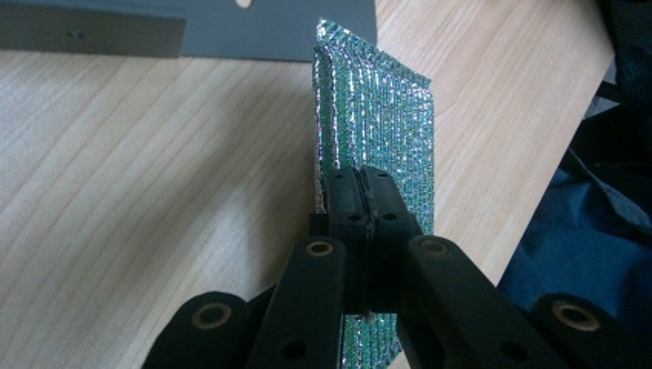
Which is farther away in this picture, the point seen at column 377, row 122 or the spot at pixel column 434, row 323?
The point seen at column 377, row 122.
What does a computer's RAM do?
Temporarily stores data in use
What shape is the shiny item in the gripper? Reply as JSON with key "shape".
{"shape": "flat, roughly rectangular"}
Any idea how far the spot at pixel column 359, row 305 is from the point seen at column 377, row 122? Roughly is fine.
79 mm.
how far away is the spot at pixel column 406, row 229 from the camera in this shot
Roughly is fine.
81 mm.
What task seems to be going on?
Gripping a shiny, ribbed item
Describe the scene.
A black gripper is closed around a shiny, ribbed green and silver item above a light wood-grain table. A dark grey object with flat surfaces sits at the top left. Dark blue fabric is visible beyond the table's edge on the right.
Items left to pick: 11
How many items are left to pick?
There are 11 items left to pick.
